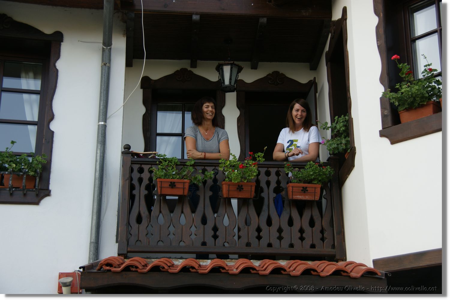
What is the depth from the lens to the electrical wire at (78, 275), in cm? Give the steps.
Opposite edges: (77, 269), (80, 293)
Actual size parallel to the image plane ≈ 19.9 cm
Size in pixels = √((80 - 77)² + (293 - 269)²) = 24 px
Focal length ≈ 740 px
Depth = focal length · actual size / size in pixels = 740 · 19.9 / 24 = 613.6 cm
